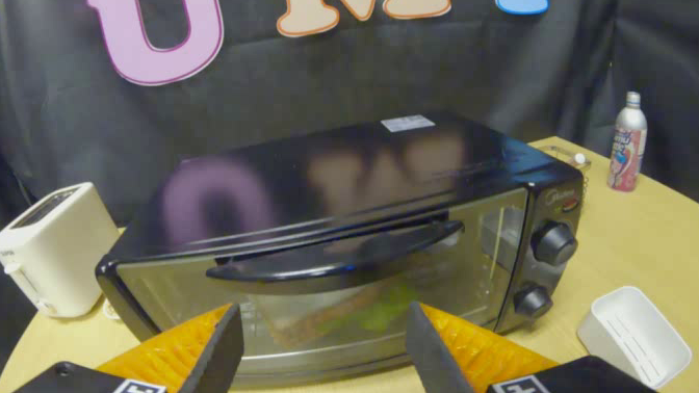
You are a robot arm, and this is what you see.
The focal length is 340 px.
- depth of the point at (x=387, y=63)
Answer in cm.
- Approximately 59.7 centimetres.
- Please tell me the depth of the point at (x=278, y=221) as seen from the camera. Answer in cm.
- Looks like 18.0 centimetres.
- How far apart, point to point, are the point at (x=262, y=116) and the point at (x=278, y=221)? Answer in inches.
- Just about 18.9 inches.
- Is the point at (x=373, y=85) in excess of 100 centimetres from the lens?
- nope
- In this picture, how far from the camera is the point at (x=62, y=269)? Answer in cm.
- The depth is 29.6 centimetres.
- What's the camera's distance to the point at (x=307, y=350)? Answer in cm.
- Looks like 21.2 centimetres.
